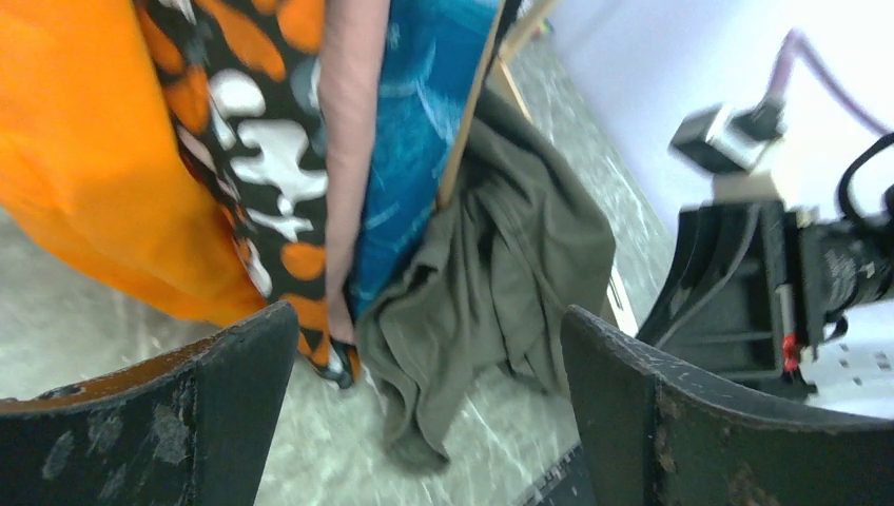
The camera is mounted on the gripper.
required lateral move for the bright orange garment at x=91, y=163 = left
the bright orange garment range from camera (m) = 0.18
